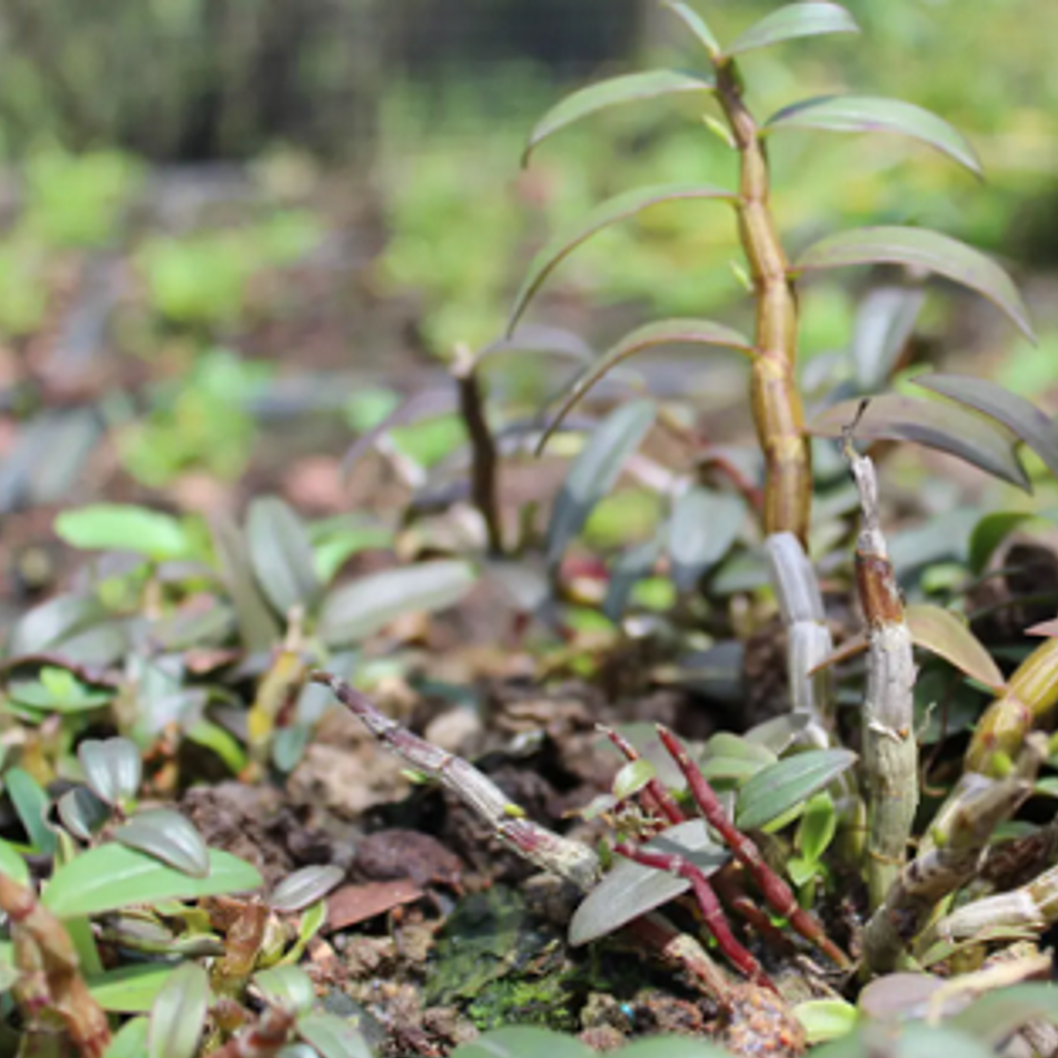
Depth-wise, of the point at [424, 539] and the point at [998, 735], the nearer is the point at [998, 735].
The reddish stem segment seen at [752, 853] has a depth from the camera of 33.3 cm.
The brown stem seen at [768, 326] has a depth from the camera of 37.5 cm.
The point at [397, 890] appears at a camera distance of 36.7 cm.
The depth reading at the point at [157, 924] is 33.9 cm.
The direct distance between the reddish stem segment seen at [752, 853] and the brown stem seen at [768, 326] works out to 9.0 cm.
